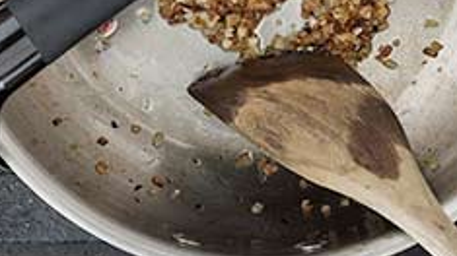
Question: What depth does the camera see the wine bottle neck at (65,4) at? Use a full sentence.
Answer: The wine bottle neck at (65,4) is at a depth of 33.0 in.

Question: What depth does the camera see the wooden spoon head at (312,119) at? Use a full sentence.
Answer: The wooden spoon head at (312,119) is at a depth of 37.4 in.

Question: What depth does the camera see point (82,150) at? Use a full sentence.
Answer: Point (82,150) is at a depth of 40.3 in.

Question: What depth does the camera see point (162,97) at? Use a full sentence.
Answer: Point (162,97) is at a depth of 40.8 in.

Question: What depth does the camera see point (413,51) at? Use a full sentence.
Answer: Point (413,51) is at a depth of 41.0 in.

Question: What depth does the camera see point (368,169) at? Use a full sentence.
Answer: Point (368,169) is at a depth of 36.9 in.

